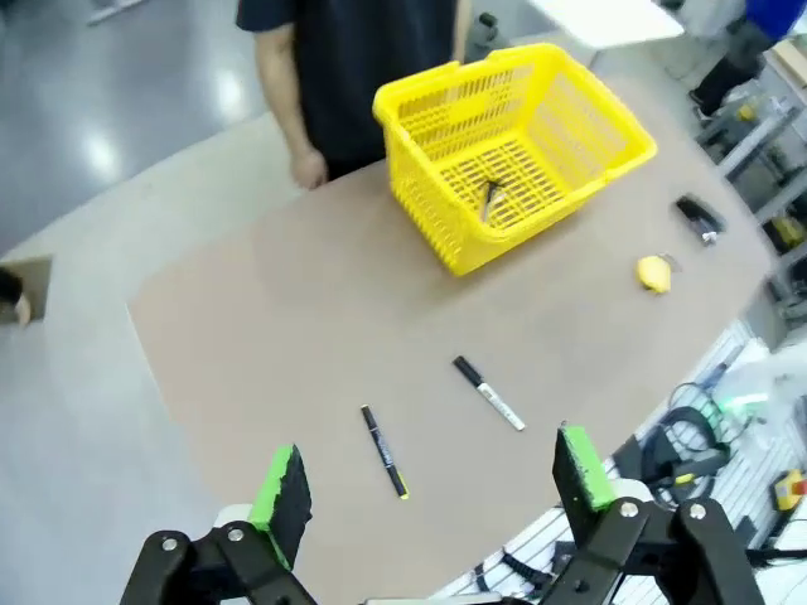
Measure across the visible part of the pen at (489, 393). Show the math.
Physical span ~ 13.7 cm
Edge pixels: (456, 357), (521, 429)
Span in the image = sqrt((521 - 456)**2 + (429 - 357)**2) = 97 px
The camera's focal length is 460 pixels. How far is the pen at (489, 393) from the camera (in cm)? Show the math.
Distance = focal length * physical span / span in the image = 460 * 13.7 / 97 = 65.0 cm
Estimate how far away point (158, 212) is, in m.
1.627
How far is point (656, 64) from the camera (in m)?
2.516
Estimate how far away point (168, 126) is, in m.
1.817
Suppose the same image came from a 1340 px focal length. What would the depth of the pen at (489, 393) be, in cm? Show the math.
Distance = focal length * physical span / span in the image = 1340 * 13.7 / 97 = 189.3 cm
